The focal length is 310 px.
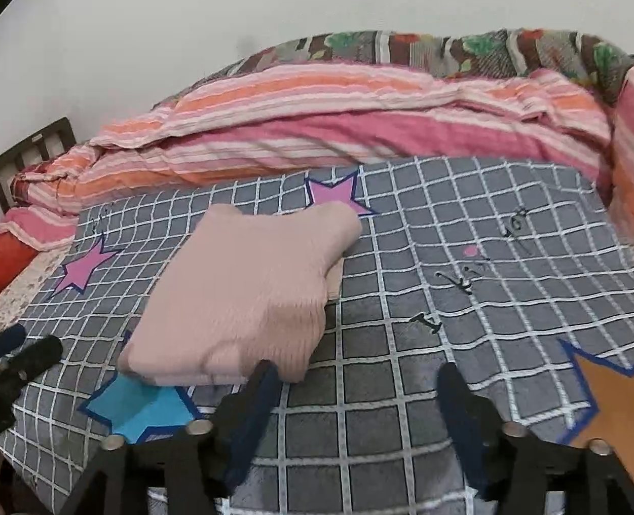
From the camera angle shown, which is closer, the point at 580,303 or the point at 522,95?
the point at 580,303

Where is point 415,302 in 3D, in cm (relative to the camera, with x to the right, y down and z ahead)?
(8.9, 4.0, 27.3)

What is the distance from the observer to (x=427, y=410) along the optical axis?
182 millimetres

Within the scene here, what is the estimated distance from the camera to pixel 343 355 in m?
0.236

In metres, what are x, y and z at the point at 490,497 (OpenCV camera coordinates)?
(0.041, 0.058, 0.051)

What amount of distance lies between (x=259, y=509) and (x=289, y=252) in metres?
0.224

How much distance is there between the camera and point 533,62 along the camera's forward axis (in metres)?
0.390

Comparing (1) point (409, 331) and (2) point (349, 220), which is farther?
(2) point (349, 220)

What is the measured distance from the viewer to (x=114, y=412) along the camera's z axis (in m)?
0.221

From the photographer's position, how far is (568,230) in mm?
311

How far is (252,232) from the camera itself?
35.8 centimetres

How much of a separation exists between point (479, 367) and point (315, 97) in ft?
1.459

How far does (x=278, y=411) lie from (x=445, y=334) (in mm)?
143

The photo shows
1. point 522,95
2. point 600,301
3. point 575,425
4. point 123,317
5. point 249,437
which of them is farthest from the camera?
point 522,95

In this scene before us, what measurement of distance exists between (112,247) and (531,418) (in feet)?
2.151

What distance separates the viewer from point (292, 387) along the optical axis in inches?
8.69

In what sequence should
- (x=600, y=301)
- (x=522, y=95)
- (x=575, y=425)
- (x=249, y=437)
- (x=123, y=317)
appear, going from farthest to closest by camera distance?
1. (x=522, y=95)
2. (x=123, y=317)
3. (x=600, y=301)
4. (x=575, y=425)
5. (x=249, y=437)

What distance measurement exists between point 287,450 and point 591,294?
1.081 ft

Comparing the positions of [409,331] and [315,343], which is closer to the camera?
[315,343]

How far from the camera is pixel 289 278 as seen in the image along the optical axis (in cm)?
26.2

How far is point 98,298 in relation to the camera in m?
0.374

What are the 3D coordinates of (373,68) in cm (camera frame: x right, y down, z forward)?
(8.9, -34.5, 48.7)

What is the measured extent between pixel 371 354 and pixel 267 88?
0.470m
